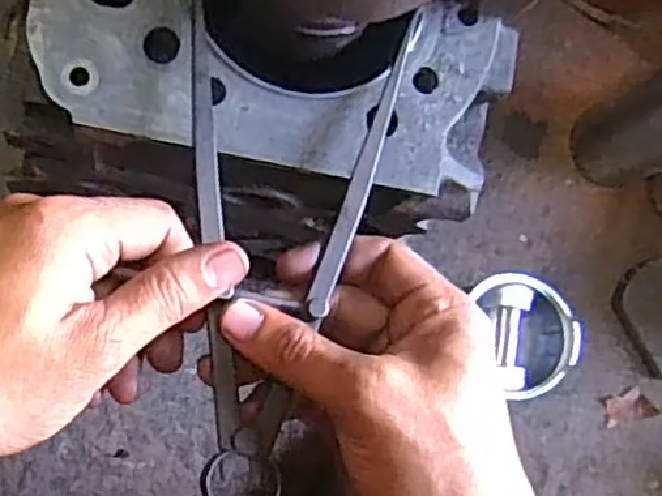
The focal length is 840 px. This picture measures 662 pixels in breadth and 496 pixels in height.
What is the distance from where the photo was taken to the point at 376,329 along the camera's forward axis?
324mm

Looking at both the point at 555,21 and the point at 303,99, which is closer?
the point at 303,99

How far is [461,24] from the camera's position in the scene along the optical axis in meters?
0.374

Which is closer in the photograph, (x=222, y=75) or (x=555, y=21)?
(x=222, y=75)

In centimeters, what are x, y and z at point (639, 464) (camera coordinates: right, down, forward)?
(28.7, 20.2, 79.0)

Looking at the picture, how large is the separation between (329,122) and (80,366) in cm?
15.1

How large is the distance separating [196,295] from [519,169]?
56.5 cm

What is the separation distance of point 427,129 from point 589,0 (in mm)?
524

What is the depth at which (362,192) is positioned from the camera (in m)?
0.335

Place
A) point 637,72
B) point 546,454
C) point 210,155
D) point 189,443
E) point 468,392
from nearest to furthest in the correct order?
point 468,392 → point 210,155 → point 189,443 → point 546,454 → point 637,72

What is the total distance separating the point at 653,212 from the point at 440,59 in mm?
526

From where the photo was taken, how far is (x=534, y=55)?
31.52 inches

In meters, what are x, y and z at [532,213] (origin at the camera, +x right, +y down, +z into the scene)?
(0.186, -0.031, 0.796)

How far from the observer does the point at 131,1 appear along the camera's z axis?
0.340m

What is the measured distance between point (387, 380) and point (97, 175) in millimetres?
199

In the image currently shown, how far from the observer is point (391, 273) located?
32.3cm

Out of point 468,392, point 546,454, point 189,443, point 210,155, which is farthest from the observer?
point 546,454

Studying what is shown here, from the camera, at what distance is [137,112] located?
0.335 m

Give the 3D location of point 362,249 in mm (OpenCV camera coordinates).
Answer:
(12, 1, 329)

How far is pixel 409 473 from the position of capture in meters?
0.272

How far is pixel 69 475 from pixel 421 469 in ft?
1.566

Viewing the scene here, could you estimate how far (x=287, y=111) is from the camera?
1.146 feet

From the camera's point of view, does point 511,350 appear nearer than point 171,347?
No
